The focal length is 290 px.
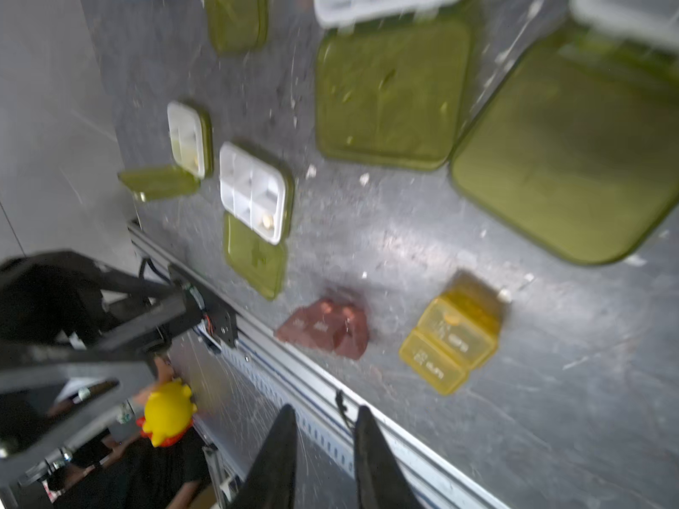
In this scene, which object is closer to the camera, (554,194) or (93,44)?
(554,194)

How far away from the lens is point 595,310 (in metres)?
0.151

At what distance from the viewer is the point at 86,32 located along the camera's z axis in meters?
0.484

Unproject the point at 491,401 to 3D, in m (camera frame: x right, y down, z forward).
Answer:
(0.106, 0.096, 0.203)

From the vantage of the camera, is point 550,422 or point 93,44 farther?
point 93,44

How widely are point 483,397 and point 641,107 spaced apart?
0.174 metres

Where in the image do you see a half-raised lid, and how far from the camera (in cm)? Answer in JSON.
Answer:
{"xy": [159, 183], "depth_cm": 32.1}

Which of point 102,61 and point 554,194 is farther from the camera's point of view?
point 102,61

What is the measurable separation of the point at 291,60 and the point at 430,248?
168 mm

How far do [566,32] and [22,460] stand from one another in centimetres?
29.4

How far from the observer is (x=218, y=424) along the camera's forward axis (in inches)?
25.81

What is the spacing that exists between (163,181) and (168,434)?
630 mm

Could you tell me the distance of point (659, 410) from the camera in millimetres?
147

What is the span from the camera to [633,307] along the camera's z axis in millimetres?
141

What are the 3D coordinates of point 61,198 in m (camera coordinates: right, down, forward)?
(-0.538, -0.101, 0.531)

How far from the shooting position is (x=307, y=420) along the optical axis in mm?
372

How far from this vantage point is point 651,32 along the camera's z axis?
10.8 centimetres

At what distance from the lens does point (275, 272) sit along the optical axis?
0.310 m
